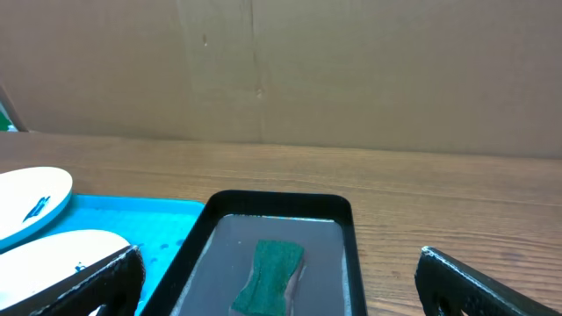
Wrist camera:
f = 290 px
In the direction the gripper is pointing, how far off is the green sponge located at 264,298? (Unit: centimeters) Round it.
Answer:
Looks like 11 cm.
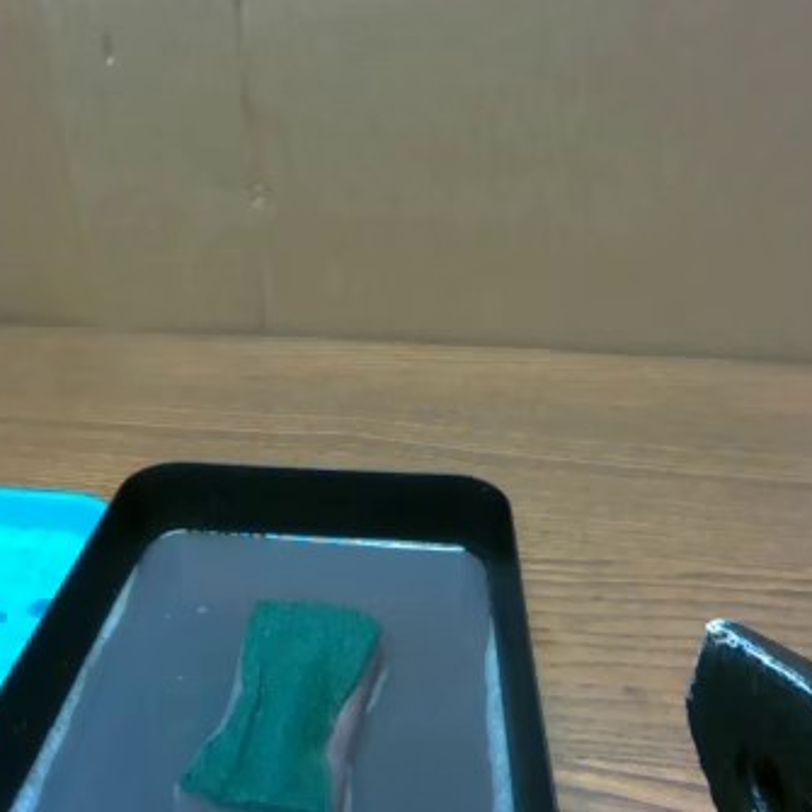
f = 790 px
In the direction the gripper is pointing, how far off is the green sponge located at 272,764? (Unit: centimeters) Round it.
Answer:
Looks like 11 cm.
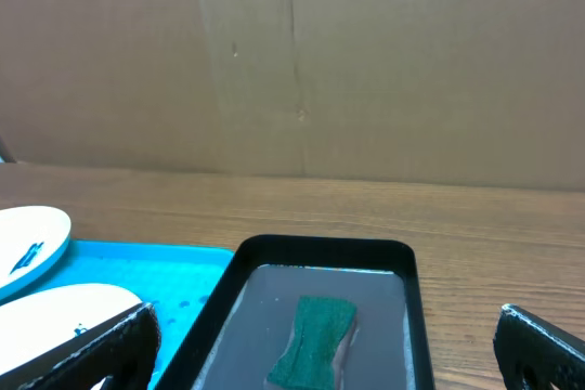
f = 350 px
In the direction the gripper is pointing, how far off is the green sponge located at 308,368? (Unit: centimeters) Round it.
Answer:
Looks like 11 cm.
